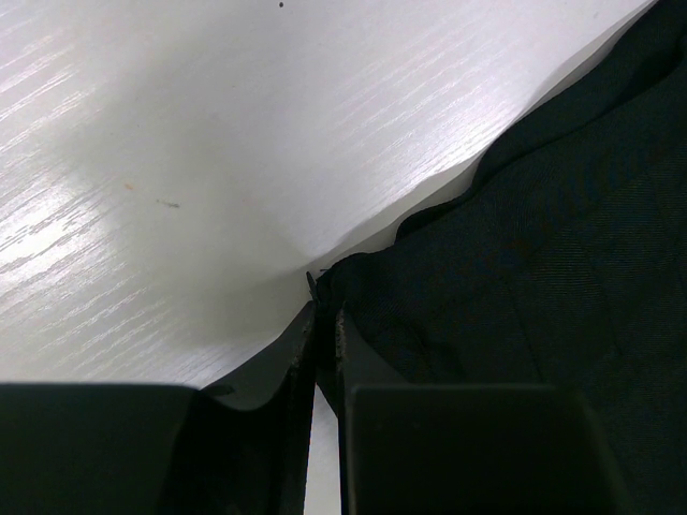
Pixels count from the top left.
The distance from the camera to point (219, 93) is 4.6in.
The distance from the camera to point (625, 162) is 6.7in.
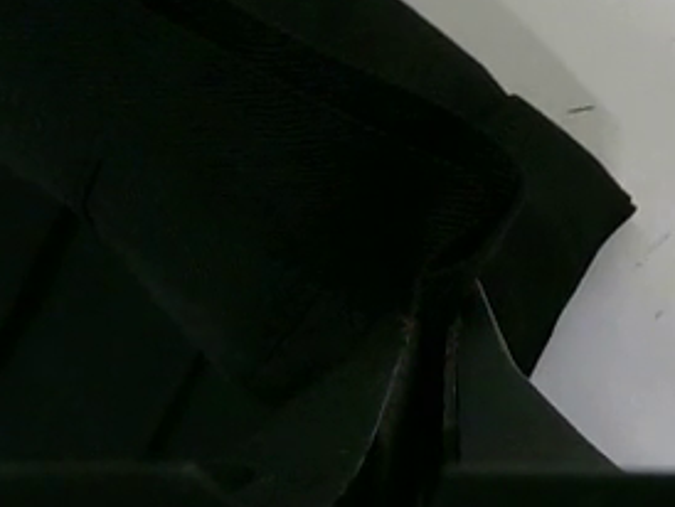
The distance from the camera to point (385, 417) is 3.6in.
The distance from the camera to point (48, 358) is 11.4in.
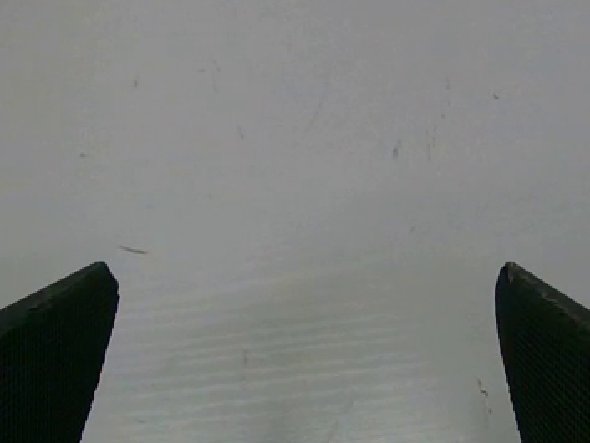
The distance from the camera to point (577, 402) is 3.8in.
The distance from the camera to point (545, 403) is 4.4in.
